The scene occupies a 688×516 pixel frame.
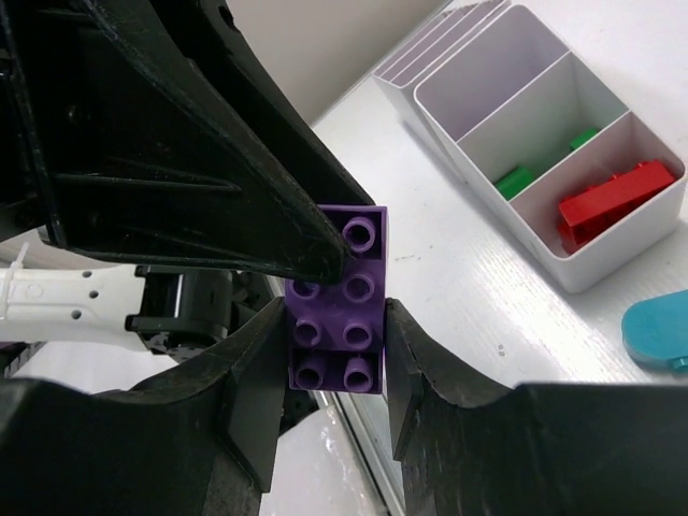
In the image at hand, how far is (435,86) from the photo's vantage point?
30.7cm

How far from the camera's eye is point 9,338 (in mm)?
330

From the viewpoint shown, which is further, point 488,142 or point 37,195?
point 488,142

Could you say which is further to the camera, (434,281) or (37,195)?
(434,281)

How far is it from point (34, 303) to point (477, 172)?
1.128 ft

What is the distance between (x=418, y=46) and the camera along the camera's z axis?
0.388 m

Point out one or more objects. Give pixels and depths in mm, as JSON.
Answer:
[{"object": "red lego", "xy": [613, 198], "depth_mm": 265}, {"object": "purple studded lego", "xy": [335, 312], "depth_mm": 130}, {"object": "white divided tray", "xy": [586, 270], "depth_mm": 285}]

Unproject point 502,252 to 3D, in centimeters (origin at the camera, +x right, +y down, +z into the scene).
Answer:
(12.8, -0.3, 36.2)

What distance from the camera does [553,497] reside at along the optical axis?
3.0 cm

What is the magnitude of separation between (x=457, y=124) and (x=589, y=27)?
0.654 feet

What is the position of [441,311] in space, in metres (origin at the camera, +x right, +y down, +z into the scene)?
(0.077, 0.049, 0.371)

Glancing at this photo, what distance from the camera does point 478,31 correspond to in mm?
296

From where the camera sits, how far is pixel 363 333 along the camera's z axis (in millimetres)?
132

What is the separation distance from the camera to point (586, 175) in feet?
0.915

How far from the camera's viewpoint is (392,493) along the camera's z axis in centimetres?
33.5

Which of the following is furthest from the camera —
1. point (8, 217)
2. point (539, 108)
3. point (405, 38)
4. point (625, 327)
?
point (405, 38)

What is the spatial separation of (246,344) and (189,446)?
0.041m

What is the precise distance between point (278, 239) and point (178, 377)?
48mm
